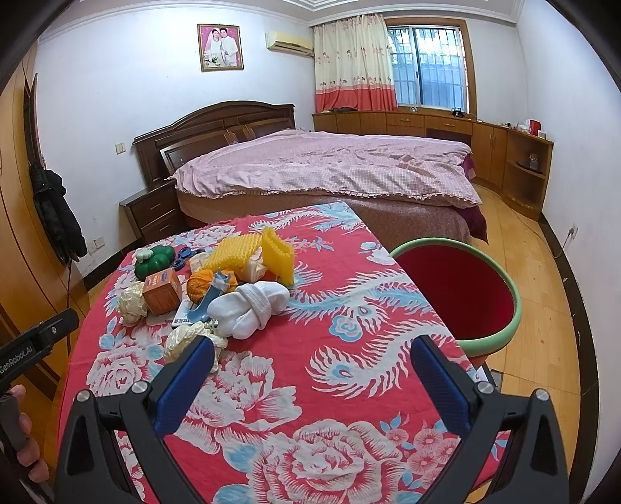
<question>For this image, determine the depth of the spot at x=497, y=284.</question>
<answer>12.5 inches.</answer>
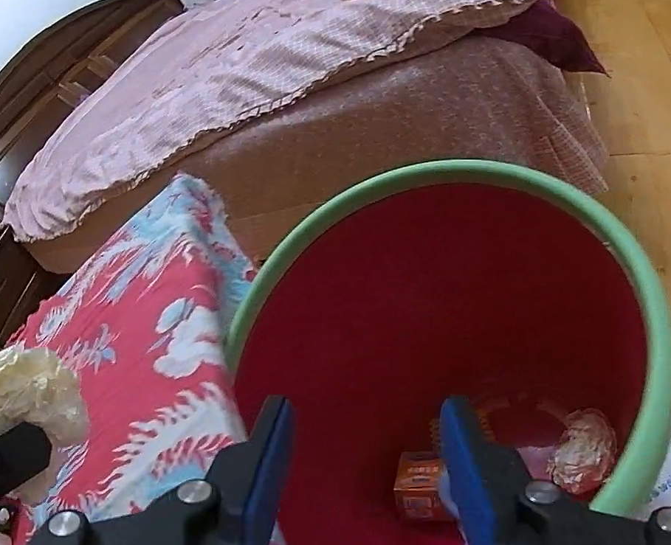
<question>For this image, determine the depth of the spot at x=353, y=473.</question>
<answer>13.0 inches.</answer>
